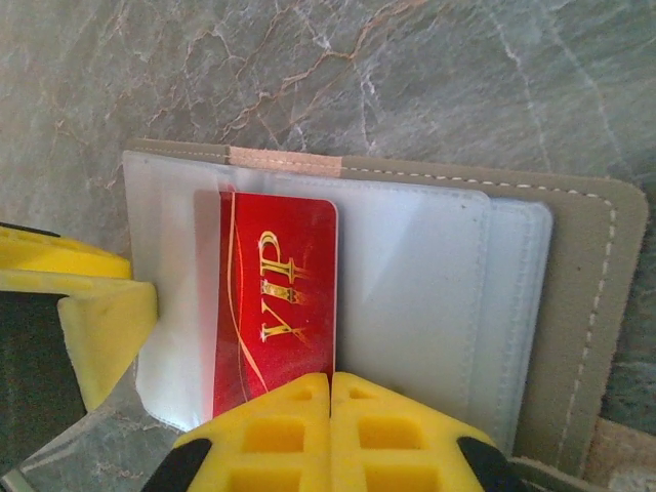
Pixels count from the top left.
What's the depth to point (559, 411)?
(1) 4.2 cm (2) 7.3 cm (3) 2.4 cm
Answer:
2
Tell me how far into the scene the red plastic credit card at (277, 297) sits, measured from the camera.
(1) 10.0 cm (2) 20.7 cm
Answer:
1
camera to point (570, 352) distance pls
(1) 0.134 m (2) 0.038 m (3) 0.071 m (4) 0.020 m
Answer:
3
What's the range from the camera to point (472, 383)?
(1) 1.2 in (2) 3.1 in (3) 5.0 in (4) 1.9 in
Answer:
2
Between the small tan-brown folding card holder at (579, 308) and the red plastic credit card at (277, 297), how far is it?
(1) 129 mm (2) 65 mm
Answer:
2
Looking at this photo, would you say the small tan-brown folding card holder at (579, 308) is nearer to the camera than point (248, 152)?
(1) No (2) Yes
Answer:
2
